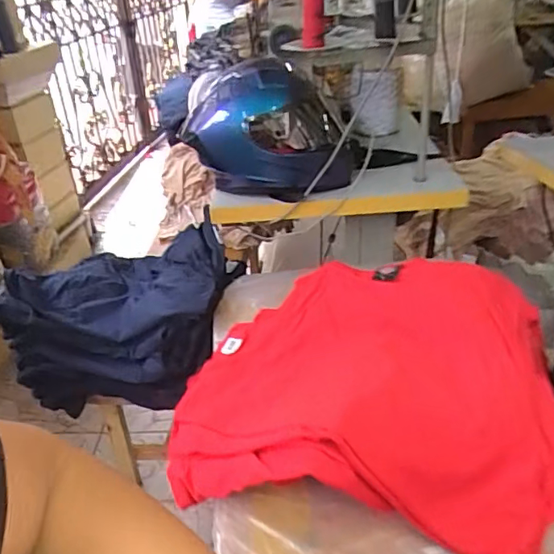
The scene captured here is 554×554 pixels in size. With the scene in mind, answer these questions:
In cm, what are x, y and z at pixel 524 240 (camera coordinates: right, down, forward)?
(73.6, -10.7, 158.5)

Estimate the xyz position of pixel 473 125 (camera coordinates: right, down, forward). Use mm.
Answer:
(970, -750, 2654)

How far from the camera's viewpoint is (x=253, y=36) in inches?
47.27

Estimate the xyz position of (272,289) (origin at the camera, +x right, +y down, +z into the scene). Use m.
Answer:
(-0.010, 0.026, 1.051)

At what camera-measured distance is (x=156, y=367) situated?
93.7cm

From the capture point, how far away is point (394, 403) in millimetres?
568

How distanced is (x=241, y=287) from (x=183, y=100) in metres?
1.58

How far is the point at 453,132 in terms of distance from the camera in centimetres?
270.3

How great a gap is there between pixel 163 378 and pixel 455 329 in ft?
1.76

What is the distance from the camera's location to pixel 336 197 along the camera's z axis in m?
1.14

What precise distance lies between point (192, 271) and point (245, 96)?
1.194 feet

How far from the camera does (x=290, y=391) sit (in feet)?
2.09

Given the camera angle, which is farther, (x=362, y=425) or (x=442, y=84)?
(x=442, y=84)

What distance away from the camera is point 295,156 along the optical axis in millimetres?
1051

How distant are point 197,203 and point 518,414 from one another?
46.16 inches

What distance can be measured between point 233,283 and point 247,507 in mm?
525

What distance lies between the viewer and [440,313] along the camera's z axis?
675mm

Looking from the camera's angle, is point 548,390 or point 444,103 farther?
point 444,103

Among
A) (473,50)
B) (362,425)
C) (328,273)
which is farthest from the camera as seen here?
(473,50)

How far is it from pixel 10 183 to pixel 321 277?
1.56 m

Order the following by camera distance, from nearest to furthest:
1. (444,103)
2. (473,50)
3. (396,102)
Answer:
(396,102), (473,50), (444,103)

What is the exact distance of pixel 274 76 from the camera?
100.0cm

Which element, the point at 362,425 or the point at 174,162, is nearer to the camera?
the point at 362,425
